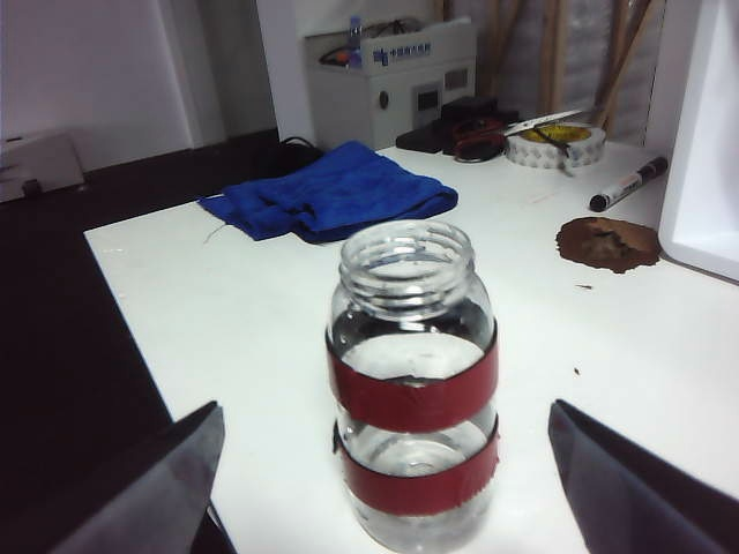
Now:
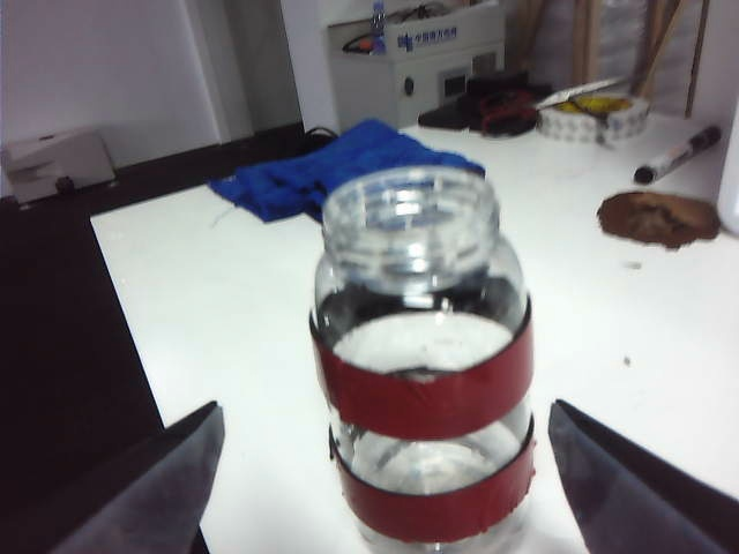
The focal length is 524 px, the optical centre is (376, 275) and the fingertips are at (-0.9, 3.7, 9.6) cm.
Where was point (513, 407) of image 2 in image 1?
[481, 409]
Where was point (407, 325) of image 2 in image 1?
[400, 342]
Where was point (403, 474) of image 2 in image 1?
[391, 464]
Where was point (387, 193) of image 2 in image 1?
[387, 239]
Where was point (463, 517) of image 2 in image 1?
[443, 496]
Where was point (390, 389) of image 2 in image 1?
[391, 393]
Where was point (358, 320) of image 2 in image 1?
[361, 337]
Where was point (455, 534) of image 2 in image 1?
[436, 509]
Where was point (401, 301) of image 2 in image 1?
[398, 325]
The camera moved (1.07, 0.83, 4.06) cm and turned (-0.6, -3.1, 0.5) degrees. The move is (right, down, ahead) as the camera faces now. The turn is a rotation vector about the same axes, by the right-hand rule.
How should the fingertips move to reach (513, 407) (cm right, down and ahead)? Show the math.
Match in image 1: (481, 409)
Lens distortion: small
Without the rotation = (481, 409) rotated by (0.6, 3.1, -0.5) degrees = (512, 404)
Parallax in y = 404 − 407 = -3 px, too small to triangulate
Depth ≈ 14.3 cm
Right of the camera = (x − centre x) × depth ÷ focal length = (513 − 376) × 14.3 ÷ 524 = 3.7 cm
Down from the camera = (y − centre y) × depth ÷ focal length = (407 − 275) × 14.3 ÷ 524 = 3.6 cm
From the fingertips = (right, down, depth) − fingertips = (3.7, 3.6, 14.3) − (-0.9, 3.7, 9.6) = (4.6, -0.1, 4.7) cm
Would closing now pinch that exact spot? no
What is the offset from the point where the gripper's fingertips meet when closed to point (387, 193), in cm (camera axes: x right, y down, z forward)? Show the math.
Match in image 1: (387, 239)
Lens distortion: small
Without the rotation = (387, 239) rotated by (0.6, 3.1, -0.5) degrees = (415, 233)
Parallax in y = 233 − 193 = 40 px
Pixels from centre = 233 − 275 = -42 px
Depth = (focal length × move down − pixels from centre × move ahead) ÷ parallax = (524 × 0.83 − (-42) × 4.06) ÷ 40 = (434.92 − (-170.52)) ÷ 40 = 605.44 ÷ 40 = 15.1 cm
Right of the camera = (x − centre x) × depth ÷ focal length = (387 − 376) × 15.1 ÷ 524 = 0.3 cm
Down from the camera = (y − centre y) × depth ÷ focal length = (193 − 275) × 15.1 ÷ 524 = -2.4 cm
From the fingertips = (right, down, depth) − fingertips = (0.3, -2.4, 15.1) − (-0.9, 3.7, 9.6) = (1.2, -6.1, 5.5) cm
Would closing now pinch that exact spot? no
